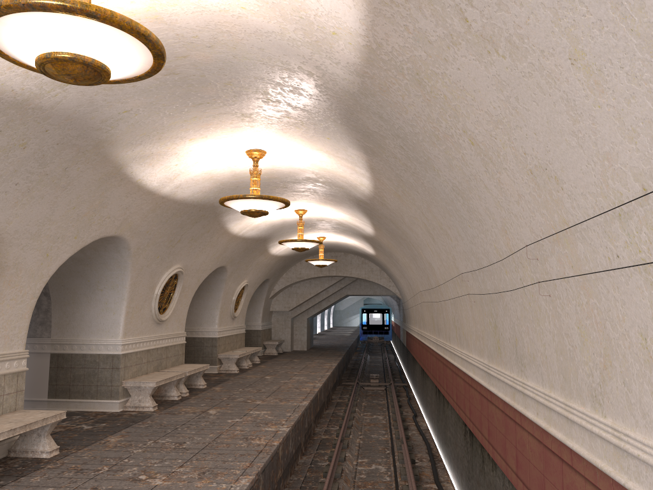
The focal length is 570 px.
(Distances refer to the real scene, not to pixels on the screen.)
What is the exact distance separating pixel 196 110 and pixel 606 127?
5.06m

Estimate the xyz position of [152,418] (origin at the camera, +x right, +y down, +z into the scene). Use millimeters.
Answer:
(-2808, 2798, 9105)

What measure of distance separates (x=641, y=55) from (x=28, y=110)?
5.09m

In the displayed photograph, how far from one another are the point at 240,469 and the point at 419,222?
374 cm

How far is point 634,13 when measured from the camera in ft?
5.40

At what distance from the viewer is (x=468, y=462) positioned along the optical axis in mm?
7816

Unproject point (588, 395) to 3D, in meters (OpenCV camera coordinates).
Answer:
(1.41, 0.81, 3.03)

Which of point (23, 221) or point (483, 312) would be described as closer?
point (483, 312)

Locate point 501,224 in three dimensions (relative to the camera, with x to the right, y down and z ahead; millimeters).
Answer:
(1242, -143, 4013)

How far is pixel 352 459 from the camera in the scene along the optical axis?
36.2 feet

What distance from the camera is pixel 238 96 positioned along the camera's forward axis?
19.6ft

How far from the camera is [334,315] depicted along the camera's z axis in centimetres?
5960

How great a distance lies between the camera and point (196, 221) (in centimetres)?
1067

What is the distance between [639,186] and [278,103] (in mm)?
4502

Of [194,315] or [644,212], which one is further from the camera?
[194,315]

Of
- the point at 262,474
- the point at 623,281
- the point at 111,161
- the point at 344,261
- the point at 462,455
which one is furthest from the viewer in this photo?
the point at 344,261

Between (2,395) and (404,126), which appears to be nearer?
(404,126)

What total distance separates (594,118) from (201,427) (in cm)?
763

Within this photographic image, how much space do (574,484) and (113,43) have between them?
3.62 m

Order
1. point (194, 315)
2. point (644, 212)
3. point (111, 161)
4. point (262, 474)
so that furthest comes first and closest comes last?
1. point (194, 315)
2. point (111, 161)
3. point (262, 474)
4. point (644, 212)

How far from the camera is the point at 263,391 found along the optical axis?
40.1ft

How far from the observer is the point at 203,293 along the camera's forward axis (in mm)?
15764

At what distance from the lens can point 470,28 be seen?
8.59ft
